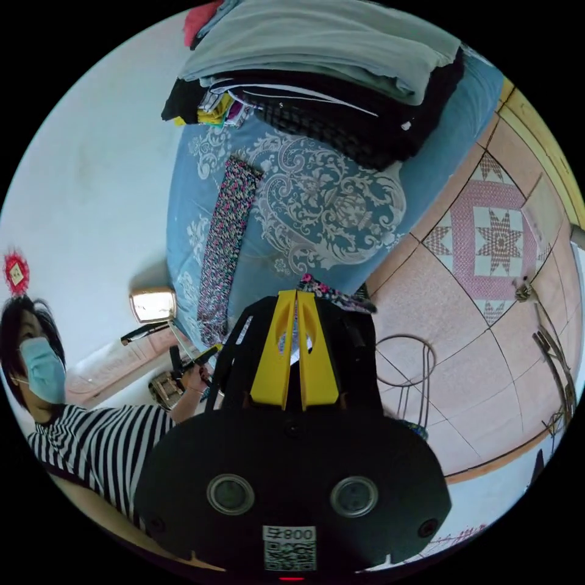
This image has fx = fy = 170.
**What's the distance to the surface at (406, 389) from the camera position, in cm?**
about 88.2 centimeters

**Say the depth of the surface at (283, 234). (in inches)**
about 14.7 inches

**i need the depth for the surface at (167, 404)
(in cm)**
about 162.2 centimeters

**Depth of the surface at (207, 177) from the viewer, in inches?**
about 17.2 inches

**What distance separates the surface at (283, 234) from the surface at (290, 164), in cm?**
about 15.8 centimeters

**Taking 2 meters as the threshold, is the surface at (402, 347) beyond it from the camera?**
no

